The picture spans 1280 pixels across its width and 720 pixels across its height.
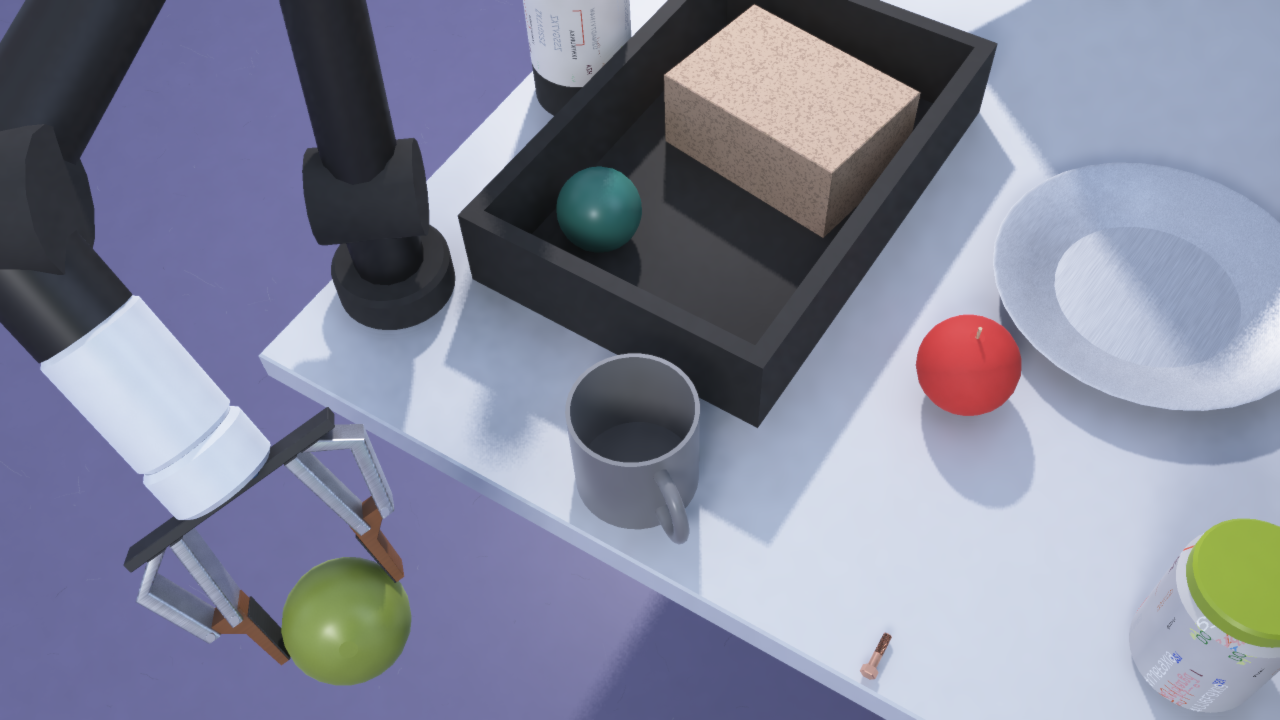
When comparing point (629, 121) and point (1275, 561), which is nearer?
point (1275, 561)

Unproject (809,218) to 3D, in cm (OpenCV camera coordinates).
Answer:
(13.5, -11.2, 94.5)

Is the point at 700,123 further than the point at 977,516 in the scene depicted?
Yes

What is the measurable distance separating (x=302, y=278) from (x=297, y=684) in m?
0.673

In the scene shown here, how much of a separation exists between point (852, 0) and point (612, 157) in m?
0.242

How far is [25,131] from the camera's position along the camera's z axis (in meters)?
0.529

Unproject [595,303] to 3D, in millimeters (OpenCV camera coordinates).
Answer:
(-32, -41, 857)

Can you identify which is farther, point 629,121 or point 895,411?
point 629,121

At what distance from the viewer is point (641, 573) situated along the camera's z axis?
0.804 metres

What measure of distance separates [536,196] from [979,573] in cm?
43.7

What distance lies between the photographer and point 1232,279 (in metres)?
0.910

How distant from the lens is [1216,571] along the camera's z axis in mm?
655

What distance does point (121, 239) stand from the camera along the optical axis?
1959 millimetres

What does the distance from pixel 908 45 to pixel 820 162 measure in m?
0.184

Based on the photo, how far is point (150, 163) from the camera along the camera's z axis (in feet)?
6.753

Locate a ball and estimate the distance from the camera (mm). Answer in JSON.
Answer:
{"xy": [599, 209], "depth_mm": 898}

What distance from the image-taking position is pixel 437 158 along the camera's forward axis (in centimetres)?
204.1

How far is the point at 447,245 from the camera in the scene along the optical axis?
36.28 inches

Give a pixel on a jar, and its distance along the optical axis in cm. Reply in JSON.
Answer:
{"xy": [1214, 619], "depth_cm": 64.9}
